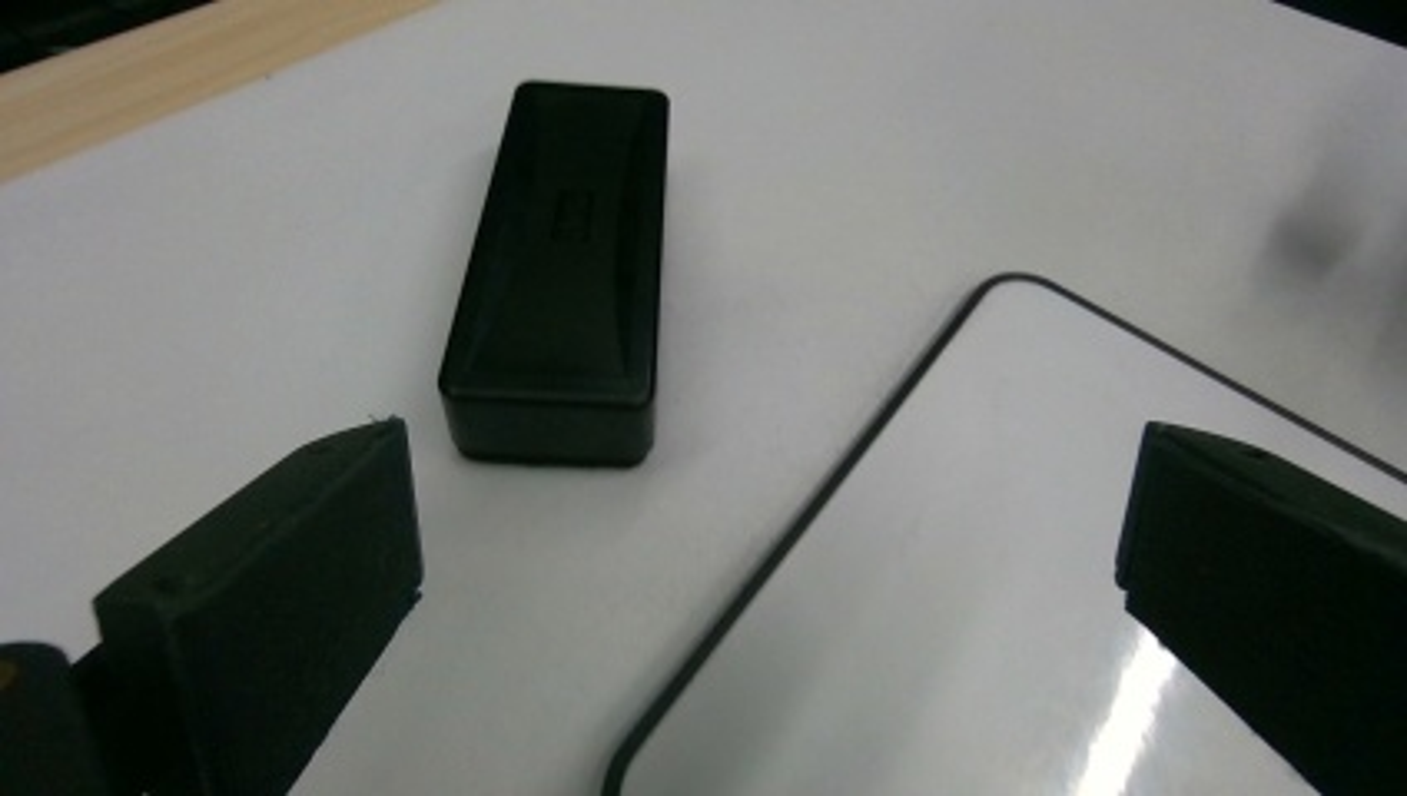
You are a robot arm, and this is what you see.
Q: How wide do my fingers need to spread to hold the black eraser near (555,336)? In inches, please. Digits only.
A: 1.9
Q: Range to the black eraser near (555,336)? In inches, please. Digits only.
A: 6.9
